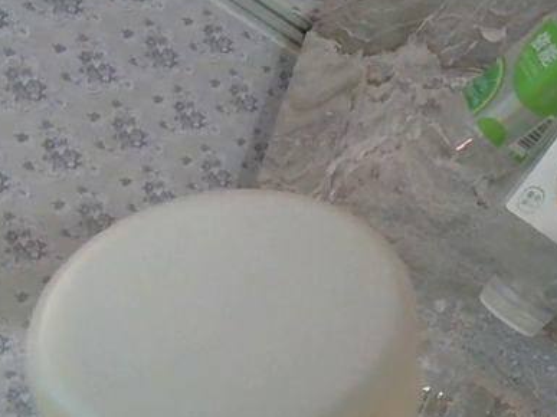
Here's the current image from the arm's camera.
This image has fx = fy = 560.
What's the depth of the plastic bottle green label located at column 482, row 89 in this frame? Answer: About 37.6 centimetres
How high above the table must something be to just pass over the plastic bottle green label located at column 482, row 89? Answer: About 5.8 centimetres
